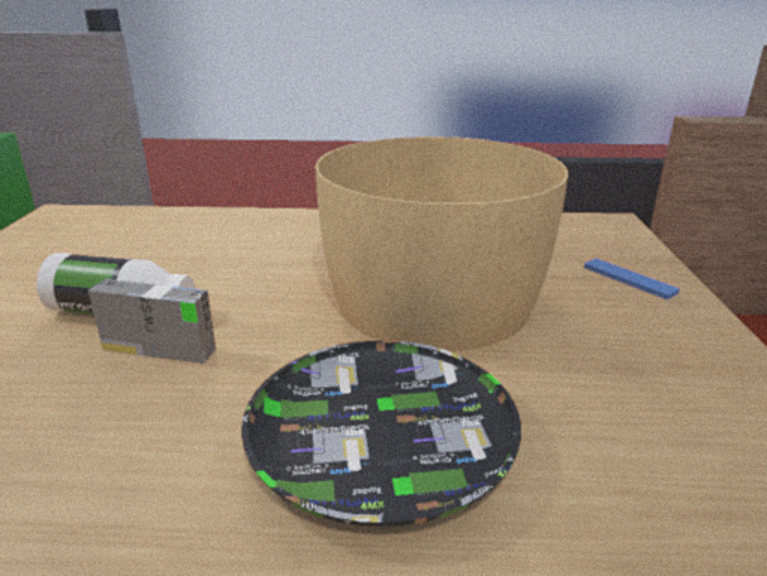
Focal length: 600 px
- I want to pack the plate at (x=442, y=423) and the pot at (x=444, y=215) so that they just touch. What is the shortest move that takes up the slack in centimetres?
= 1.4
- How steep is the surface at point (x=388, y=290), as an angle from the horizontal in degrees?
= 83
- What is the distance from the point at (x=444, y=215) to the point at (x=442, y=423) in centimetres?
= 13.7
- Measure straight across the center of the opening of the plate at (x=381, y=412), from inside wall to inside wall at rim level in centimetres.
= 16.3
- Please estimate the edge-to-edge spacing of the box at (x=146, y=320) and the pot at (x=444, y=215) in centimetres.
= 9.8
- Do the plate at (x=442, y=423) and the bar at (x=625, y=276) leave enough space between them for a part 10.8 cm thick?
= yes
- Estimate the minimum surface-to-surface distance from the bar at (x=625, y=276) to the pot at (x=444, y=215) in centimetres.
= 8.3
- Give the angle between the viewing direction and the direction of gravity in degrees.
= 63
